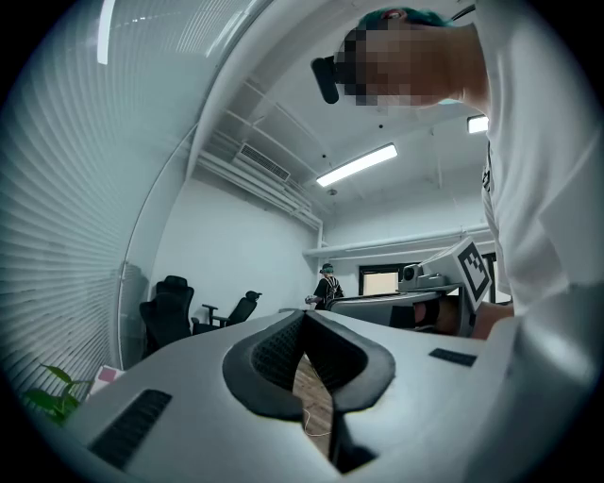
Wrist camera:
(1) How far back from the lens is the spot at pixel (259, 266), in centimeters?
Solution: 271.8 centimeters from the camera.
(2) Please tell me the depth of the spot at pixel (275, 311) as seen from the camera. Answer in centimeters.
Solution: Depth: 283.3 centimeters.
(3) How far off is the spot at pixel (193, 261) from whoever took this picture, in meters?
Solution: 1.845 meters.
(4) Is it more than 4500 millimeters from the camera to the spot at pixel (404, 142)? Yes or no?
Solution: no
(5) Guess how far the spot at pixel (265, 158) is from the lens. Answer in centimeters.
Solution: 200.8 centimeters.
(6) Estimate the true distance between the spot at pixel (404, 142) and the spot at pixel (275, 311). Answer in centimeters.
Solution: Around 404.5 centimeters.
